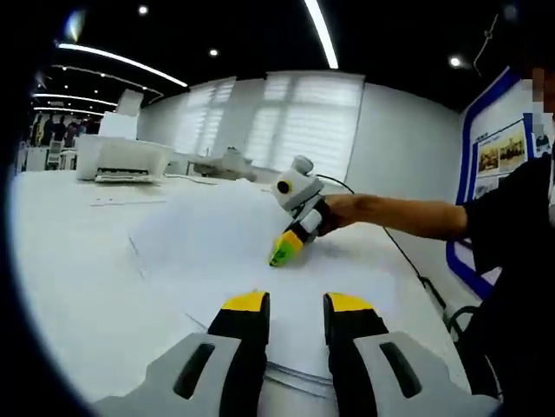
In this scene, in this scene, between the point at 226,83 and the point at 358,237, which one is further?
the point at 226,83

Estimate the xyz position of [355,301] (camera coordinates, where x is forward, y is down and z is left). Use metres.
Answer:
(0.090, 0.052, -0.036)

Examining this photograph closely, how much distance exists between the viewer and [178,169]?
3.385 m

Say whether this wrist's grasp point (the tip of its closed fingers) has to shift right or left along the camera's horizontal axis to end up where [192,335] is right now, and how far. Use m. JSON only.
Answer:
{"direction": "left", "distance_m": 0.039}

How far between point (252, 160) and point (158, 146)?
87.18 inches

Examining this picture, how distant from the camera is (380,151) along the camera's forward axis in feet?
6.823

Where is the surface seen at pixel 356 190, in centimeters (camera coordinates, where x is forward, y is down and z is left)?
(221.2, -22.8, -80.7)

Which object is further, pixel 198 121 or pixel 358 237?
pixel 198 121

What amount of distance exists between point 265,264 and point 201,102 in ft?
14.029

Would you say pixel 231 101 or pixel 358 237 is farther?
pixel 231 101

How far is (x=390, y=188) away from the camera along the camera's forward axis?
2055 mm

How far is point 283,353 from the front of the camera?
0.327ft

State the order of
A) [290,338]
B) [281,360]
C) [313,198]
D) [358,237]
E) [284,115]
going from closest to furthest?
[281,360]
[290,338]
[313,198]
[358,237]
[284,115]

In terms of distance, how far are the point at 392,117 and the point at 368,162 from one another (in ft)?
2.466

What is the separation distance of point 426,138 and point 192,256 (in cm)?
268.6

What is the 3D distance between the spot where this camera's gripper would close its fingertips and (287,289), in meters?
0.072

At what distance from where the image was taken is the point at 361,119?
7.036 feet

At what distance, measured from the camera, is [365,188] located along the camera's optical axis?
217.2 cm

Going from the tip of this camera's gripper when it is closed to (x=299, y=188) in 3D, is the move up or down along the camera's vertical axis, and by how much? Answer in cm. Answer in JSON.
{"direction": "up", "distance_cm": 8.1}

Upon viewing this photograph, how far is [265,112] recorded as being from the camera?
8.671 feet

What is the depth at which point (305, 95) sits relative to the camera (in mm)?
2421

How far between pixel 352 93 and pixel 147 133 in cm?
578.5

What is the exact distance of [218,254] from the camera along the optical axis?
0.220 meters

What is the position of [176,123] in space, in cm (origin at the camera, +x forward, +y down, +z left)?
(345.2, -207.1, 284.7)

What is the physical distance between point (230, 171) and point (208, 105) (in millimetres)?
1988

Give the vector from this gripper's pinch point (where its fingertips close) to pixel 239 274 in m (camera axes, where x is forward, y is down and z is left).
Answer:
(0.067, 0.023, 0.058)

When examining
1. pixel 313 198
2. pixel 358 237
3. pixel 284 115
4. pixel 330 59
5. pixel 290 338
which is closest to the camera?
pixel 290 338
